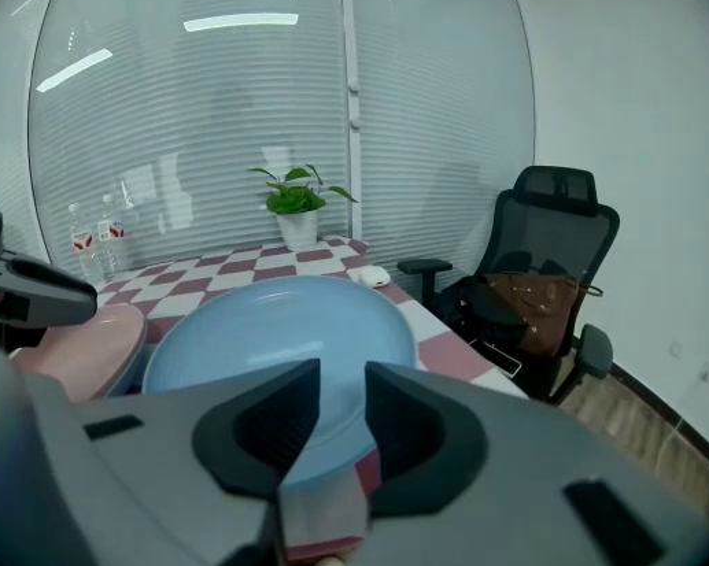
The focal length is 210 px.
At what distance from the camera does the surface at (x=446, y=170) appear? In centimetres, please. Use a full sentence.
In this image, the depth of the surface at (x=446, y=170) is roughly 68.0 cm.
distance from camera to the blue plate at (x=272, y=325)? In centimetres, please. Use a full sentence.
In this image, the depth of the blue plate at (x=272, y=325) is roughly 24.0 cm.
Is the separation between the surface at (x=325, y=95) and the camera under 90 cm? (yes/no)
yes
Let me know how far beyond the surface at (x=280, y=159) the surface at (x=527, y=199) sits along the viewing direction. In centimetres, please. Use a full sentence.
Relative to the surface at (x=280, y=159), the surface at (x=527, y=199) is further back by 20.7 cm.
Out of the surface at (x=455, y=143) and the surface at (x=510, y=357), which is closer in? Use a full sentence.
Between the surface at (x=455, y=143) and the surface at (x=510, y=357), the one more in the foreground is the surface at (x=510, y=357).
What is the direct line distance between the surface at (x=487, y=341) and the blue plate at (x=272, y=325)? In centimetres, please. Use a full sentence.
From the surface at (x=487, y=341) to the blue plate at (x=272, y=325) it is 66.4 cm.
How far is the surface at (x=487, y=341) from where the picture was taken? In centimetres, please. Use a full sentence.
The photo places the surface at (x=487, y=341) at a depth of 60.9 cm.
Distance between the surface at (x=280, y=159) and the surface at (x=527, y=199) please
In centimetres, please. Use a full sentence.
A straight line from the surface at (x=280, y=159) to the surface at (x=527, y=199) would be 96.6 cm long.
